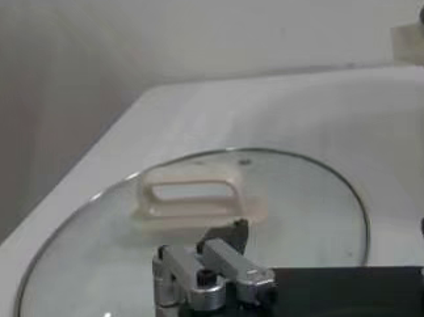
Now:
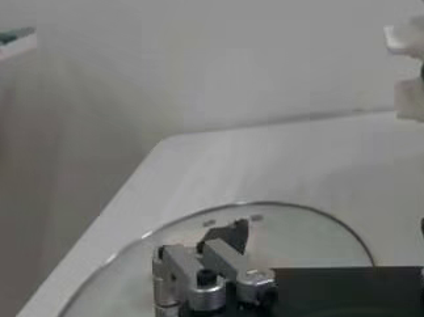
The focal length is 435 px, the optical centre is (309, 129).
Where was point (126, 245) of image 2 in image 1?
[111, 186]
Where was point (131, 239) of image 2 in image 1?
[116, 180]
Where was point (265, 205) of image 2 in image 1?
[254, 151]
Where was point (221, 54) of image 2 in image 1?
[212, 1]
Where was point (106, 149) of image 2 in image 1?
[92, 98]
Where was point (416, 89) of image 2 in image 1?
[414, 32]
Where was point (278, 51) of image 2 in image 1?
[272, 1]
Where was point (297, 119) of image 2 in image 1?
[289, 73]
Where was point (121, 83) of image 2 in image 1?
[107, 28]
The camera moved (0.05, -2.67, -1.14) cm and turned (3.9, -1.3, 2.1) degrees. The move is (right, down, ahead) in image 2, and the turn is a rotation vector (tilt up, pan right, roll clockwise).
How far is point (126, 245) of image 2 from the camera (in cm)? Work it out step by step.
In image 1: (111, 186)
Lens distortion: small
Without the rotation = (111, 186) rotated by (-3.9, 1.3, -2.1) degrees = (123, 223)
Disparity in y = 223 - 245 = -22 px
Pixels from centre = 223 - 129 = 94 px
Depth = (focal length · move down - pixels from centre · move ahead) / disparity = (435 · (-2.67) - 94 · (-1.14)) / (-22) = (-1161.45 - (-107.16)) / (-22) = -1054.29 / (-22) = 47.9 cm
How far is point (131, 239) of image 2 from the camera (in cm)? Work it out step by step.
In image 1: (116, 180)
Lens distortion: small
Without the rotation = (116, 180) rotated by (-3.9, 1.3, -2.1) degrees = (128, 217)
Disparity in y = 217 - 239 = -22 px
Pixels from centre = 217 - 129 = 88 px
Depth = (focal length · move down - pixels from centre · move ahead) / disparity = (435 · (-2.67) - 88 · (-1.14)) / (-22) = (-1161.45 - (-100.32)) / (-22) = -1061.13 / (-22) = 48.2 cm
